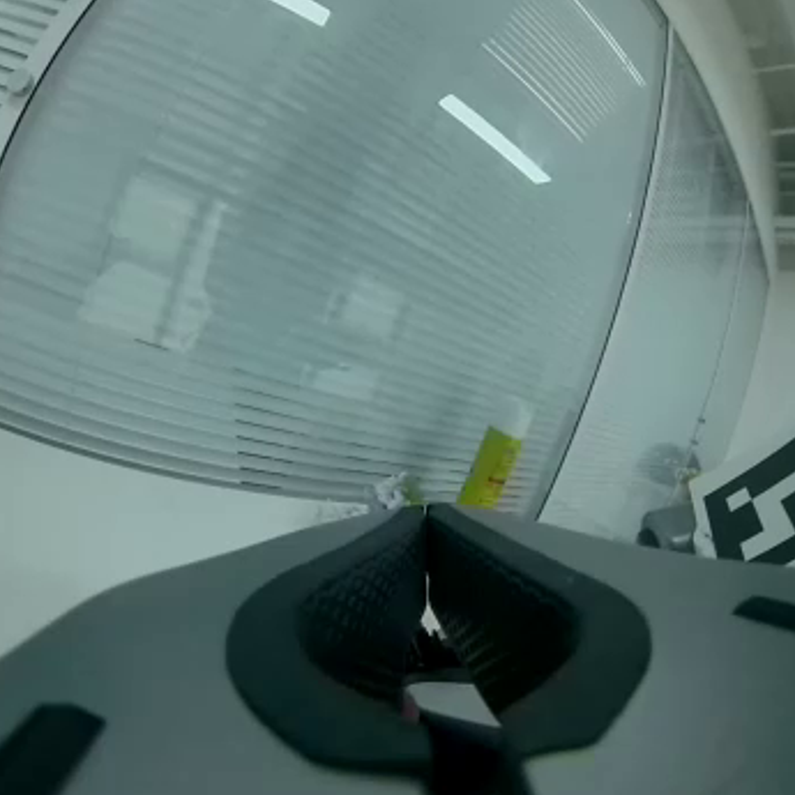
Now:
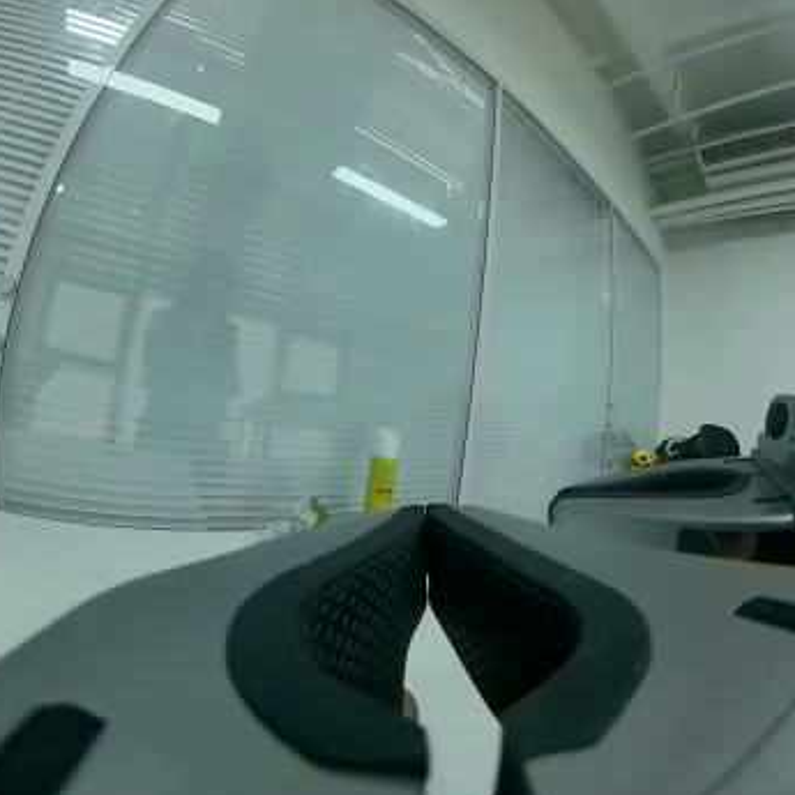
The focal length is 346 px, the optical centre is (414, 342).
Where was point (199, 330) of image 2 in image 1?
[282, 199]
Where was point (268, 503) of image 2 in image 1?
[324, 473]
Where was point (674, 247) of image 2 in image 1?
[785, 266]
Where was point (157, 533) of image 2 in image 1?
[166, 484]
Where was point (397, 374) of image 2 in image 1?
[525, 328]
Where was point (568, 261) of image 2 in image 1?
[705, 246]
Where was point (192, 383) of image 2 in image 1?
[256, 276]
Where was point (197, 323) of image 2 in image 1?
[281, 188]
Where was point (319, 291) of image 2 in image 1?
[457, 189]
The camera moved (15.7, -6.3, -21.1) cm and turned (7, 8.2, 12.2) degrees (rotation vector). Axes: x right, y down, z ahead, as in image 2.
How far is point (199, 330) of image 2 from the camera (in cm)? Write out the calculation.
Match in image 1: (282, 199)
Lens distortion: too large to triangulate
Depth ≈ 59.7 cm
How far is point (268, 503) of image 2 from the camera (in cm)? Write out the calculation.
Match in image 1: (324, 473)
Lens distortion: too large to triangulate
Depth ≈ 66.4 cm
